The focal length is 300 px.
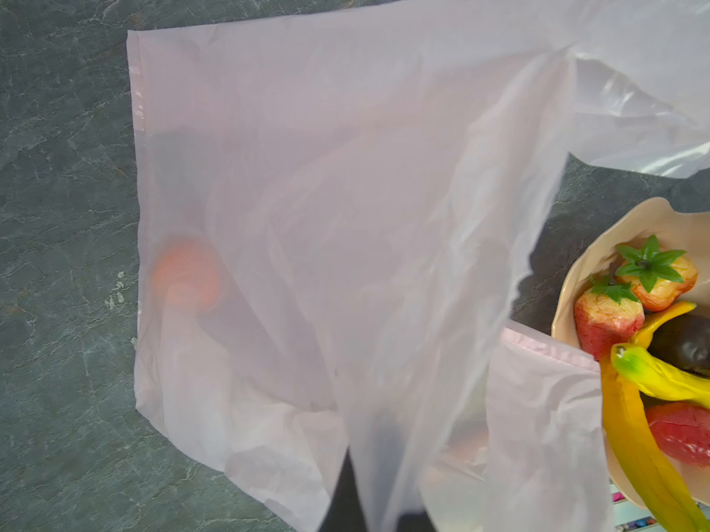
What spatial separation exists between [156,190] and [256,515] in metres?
0.319

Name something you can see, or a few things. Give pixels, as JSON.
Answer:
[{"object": "round orange", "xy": [187, 273]}]

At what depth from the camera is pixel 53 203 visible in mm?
319

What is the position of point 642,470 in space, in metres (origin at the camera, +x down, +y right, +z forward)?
(0.145, 0.218, 0.218)

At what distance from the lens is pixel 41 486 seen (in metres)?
0.307

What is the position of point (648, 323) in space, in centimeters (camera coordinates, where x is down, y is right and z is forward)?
(5.1, 27.8, 27.0)

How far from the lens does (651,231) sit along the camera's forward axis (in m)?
0.269

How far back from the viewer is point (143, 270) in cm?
31.0

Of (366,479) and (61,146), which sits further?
(61,146)

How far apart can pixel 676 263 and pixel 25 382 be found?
61.6 centimetres

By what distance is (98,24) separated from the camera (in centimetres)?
32.7

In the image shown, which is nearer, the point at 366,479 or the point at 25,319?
the point at 366,479

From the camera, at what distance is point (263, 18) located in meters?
0.311

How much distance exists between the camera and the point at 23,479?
307mm

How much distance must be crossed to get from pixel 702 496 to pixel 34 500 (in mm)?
612

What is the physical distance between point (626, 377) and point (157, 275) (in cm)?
42.4

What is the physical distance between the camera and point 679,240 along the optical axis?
276 mm

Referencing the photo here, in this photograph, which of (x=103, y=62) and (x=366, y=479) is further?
(x=103, y=62)
